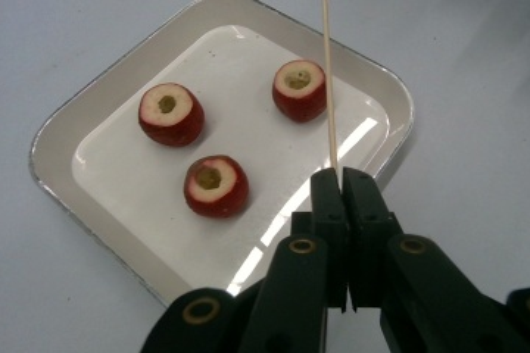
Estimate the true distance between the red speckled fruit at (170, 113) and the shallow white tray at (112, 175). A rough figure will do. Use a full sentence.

A string stretched from the red speckled fruit at (170, 113) to the shallow white tray at (112, 175) would measure 47 millimeters.

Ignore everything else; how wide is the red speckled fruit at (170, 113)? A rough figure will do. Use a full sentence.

The red speckled fruit at (170, 113) has a width of 30 millimeters.

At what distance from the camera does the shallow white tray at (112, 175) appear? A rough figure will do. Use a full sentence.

Seen from the camera, the shallow white tray at (112, 175) lies at a depth of 165 millimeters.

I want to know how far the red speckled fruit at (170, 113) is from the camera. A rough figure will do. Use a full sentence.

Along the camera's viewing axis, the red speckled fruit at (170, 113) is 155 millimeters out.

